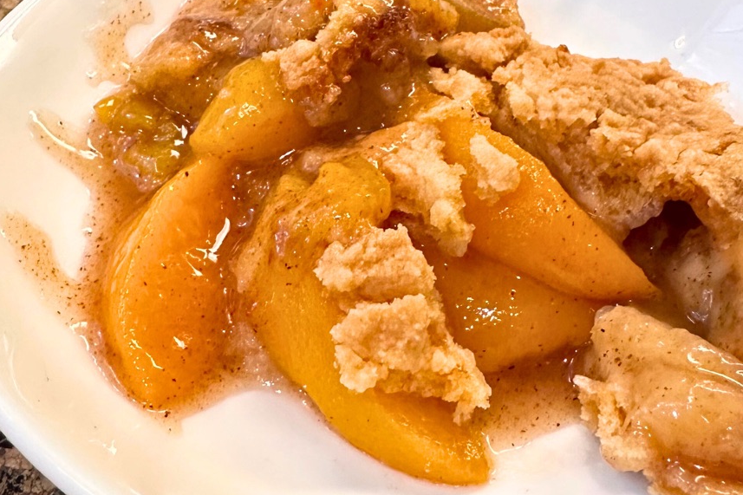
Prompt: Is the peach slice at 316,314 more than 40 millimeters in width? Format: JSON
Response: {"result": false}

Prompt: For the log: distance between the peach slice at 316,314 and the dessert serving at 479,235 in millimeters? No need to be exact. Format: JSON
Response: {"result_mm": 30}

